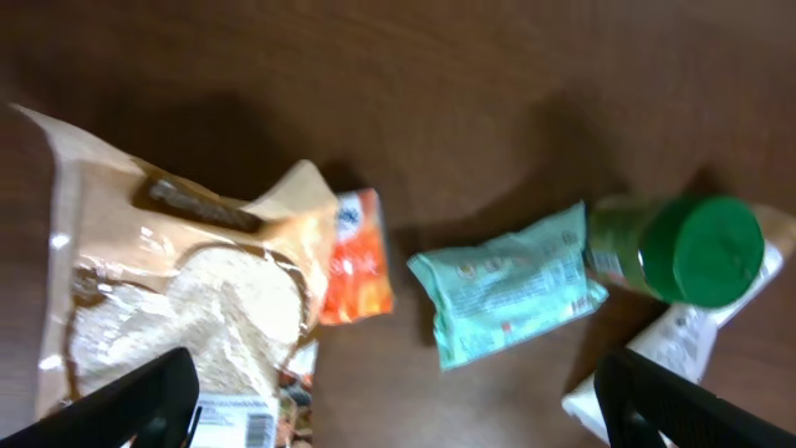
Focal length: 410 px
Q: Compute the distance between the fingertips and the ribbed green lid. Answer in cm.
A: 22.0 centimeters.
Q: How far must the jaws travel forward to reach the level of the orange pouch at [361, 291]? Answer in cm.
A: 12.9 centimeters.
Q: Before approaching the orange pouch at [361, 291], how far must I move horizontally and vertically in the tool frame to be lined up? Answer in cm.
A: 2.2 centimeters left and 7.0 centimeters down.
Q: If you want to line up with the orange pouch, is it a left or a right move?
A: Left.
